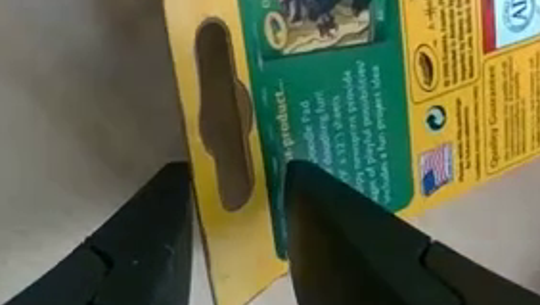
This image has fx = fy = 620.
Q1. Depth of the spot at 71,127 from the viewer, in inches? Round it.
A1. 4 inches.

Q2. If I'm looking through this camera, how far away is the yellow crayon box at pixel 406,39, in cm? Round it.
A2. 11 centimetres.

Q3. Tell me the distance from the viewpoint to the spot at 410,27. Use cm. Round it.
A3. 11 centimetres.

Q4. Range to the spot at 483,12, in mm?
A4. 123 millimetres.

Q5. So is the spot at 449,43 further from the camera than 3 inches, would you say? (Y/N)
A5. Y.

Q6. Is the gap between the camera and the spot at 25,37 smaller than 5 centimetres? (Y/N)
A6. N.

